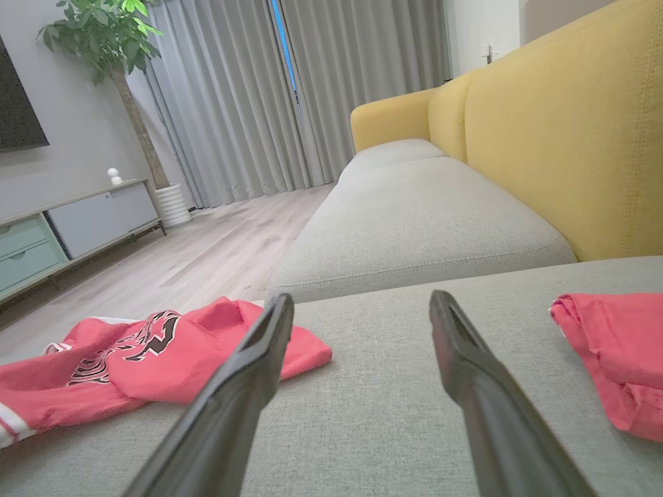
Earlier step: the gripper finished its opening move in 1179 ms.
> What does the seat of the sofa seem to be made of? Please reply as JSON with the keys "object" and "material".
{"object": "sofa seat", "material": "woven fabric"}
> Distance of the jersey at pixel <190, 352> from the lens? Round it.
1 ft
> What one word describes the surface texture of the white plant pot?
Ribbed
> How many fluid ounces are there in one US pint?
There are 16 US fluid ounces in one US pint.
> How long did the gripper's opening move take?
1179 ms
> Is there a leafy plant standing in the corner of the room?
Yes, a tall leafy plant stands in the corner by the curtains.
